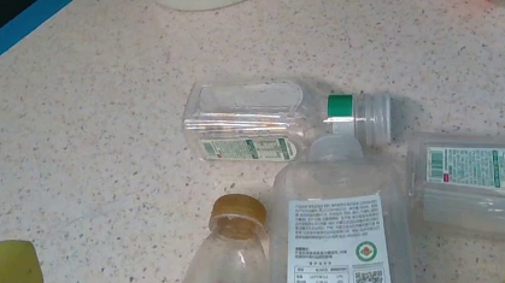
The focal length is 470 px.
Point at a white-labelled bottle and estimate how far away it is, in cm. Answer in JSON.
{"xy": [271, 119], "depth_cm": 35.9}
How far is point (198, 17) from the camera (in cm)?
55.4
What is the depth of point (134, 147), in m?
0.443
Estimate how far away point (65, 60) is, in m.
0.557
